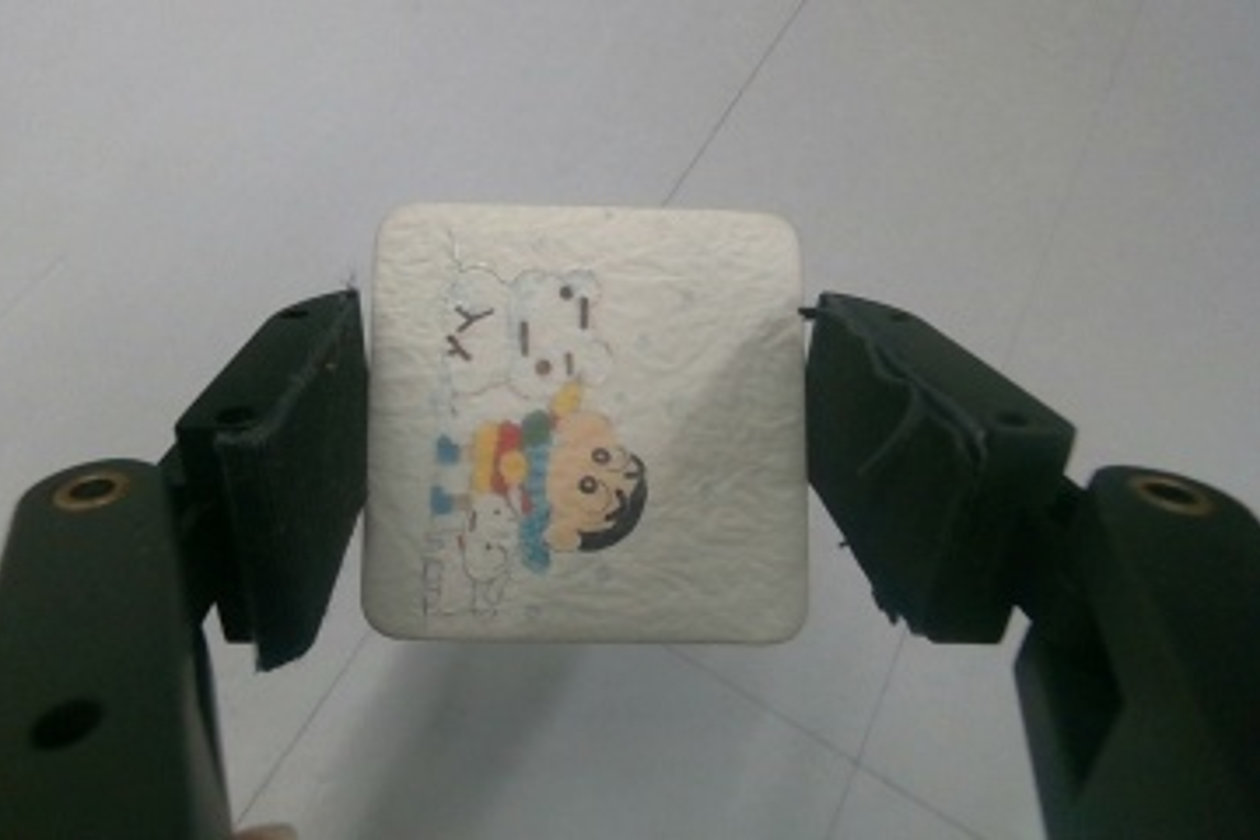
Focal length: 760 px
**Is the small white card too wide to fit between gripper fingers opened all the way to 0.02 m? (Y/N)**
Y

**Would a robot that picked up the small white card and carried it to the tile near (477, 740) need to move it farther from the camera or closer to the camera?**
farther

**With the small white card as the fixed target, is the tile moved down or up in the image?**
up

